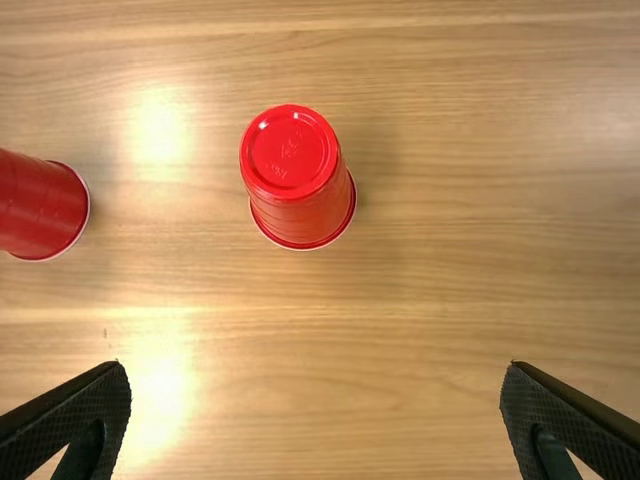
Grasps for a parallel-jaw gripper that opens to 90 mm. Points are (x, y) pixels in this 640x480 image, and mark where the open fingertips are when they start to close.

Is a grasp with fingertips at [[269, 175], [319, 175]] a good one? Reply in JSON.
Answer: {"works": false, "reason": "too_narrow"}

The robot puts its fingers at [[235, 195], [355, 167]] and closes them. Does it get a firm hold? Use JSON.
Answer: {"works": true}

